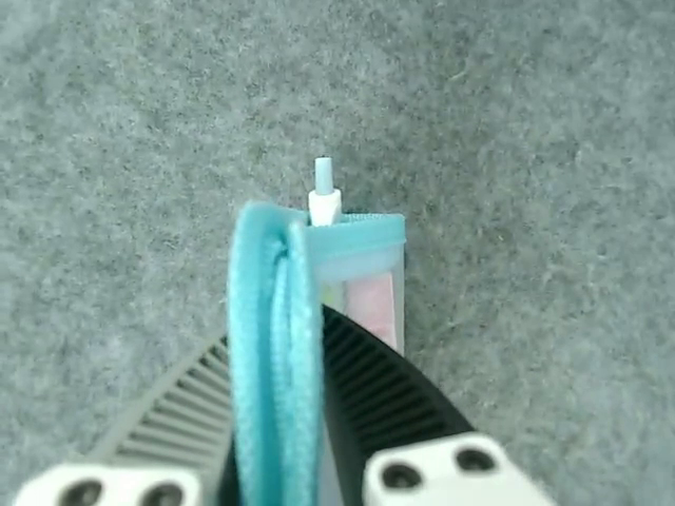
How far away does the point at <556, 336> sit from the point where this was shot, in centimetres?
19.0cm from the camera.
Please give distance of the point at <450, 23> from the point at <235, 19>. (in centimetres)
Best guess: 7.4cm.
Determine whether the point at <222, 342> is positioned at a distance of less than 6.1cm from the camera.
Nope.
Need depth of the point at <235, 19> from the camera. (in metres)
Roughly 0.157m from the viewpoint.
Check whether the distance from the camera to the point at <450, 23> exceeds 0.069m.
Yep.
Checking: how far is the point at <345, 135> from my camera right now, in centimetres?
Looks like 16.8cm.
